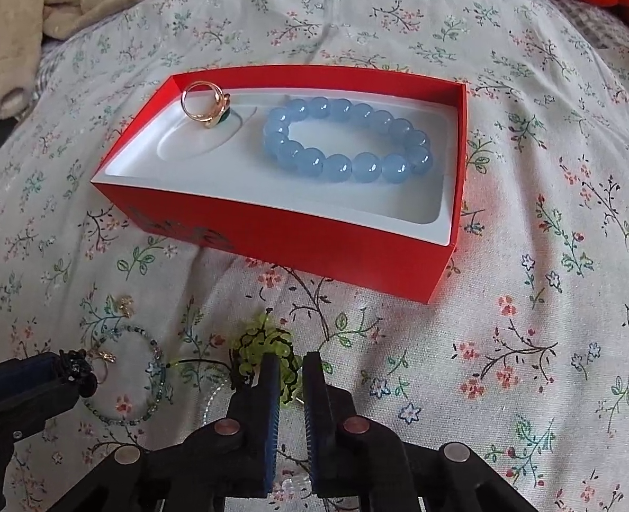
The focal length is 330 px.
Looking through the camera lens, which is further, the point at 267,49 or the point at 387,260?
the point at 267,49

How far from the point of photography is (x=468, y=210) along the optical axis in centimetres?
16.4

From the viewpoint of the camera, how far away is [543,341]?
0.129 metres

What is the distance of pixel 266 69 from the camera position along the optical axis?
0.160 meters

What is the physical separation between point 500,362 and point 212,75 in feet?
0.727

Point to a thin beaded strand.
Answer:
(154, 372)

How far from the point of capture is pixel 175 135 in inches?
6.76

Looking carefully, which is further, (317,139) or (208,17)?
(208,17)

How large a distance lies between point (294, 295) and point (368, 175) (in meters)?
0.068

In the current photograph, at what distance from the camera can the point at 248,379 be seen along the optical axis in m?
0.134

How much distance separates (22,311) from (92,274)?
8.9 centimetres

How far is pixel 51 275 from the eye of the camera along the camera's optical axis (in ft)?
0.631

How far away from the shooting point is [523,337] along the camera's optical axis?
13.3 centimetres

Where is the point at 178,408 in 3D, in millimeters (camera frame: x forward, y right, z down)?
(138, -67, 75)

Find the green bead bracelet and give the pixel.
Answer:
(260, 346)

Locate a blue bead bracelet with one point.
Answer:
(348,139)

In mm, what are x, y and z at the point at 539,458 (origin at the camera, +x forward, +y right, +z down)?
(103, 108, 91)

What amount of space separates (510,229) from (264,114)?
0.146 metres

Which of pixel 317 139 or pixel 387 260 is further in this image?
pixel 317 139

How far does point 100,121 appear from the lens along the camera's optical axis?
10.62 inches
